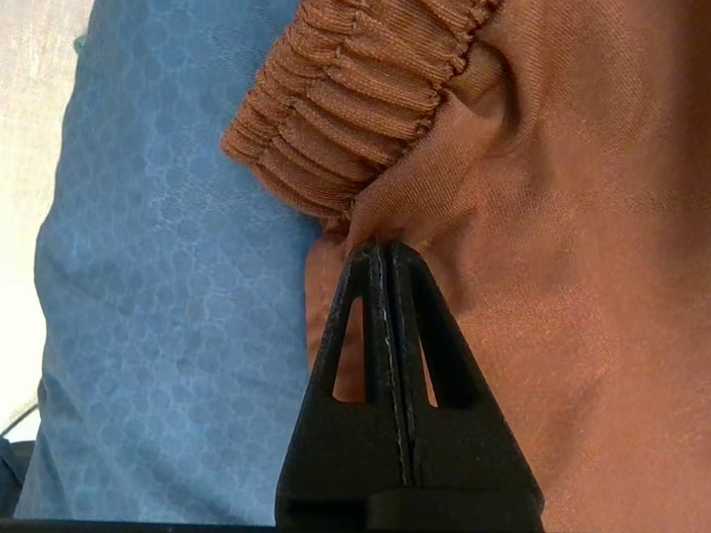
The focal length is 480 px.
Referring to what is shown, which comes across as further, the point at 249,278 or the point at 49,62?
the point at 49,62

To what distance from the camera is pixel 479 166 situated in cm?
12.3

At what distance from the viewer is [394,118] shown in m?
0.114

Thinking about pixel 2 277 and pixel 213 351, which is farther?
pixel 2 277

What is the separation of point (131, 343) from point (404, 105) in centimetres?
10.9

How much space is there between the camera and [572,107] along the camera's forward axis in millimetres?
124

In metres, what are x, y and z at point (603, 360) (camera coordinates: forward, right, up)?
(0.145, 0.074, -0.028)

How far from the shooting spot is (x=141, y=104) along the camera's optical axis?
139 millimetres

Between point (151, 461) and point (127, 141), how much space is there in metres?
0.101

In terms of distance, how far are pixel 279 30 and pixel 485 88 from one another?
0.181 feet

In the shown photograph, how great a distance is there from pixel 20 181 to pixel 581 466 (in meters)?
0.869

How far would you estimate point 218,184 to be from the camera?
13.7 cm

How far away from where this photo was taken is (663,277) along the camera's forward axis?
0.472 ft

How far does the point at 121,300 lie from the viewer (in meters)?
0.149

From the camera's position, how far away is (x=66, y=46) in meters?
0.737

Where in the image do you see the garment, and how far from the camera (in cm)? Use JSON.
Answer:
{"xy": [608, 221], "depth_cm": 13.7}

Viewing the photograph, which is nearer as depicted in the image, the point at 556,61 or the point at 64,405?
the point at 556,61

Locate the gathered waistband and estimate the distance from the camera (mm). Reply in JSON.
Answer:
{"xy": [356, 111], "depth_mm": 112}

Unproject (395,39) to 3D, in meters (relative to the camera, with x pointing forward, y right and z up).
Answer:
(0.108, 0.009, 0.051)
